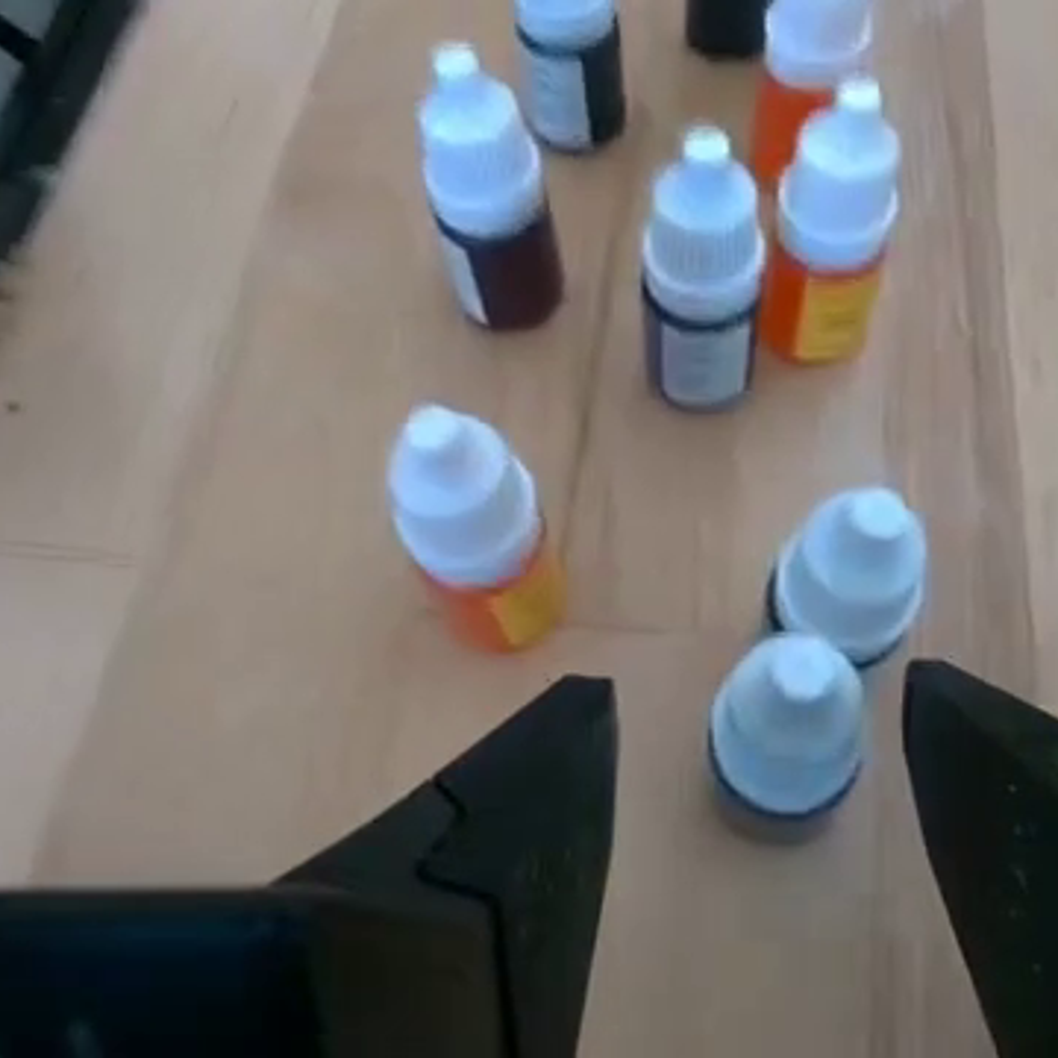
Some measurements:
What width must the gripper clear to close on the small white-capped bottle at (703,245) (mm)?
17
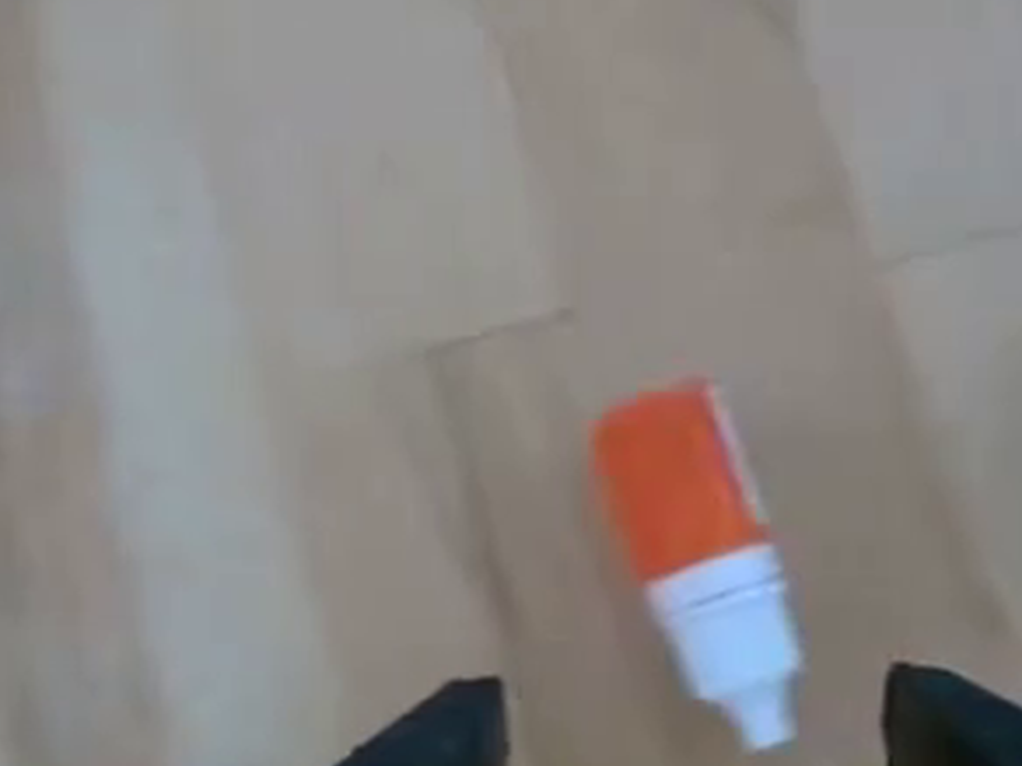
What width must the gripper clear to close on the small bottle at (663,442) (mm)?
17
